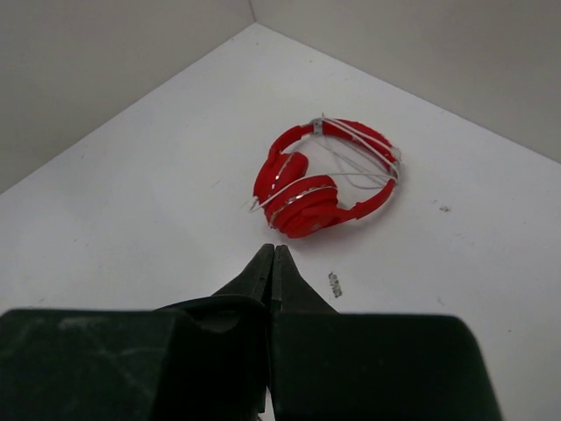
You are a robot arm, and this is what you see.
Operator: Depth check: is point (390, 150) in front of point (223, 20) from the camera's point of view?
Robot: Yes.
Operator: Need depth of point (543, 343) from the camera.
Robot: 33.0 cm or so.
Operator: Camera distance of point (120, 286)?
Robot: 45.8 cm, roughly.
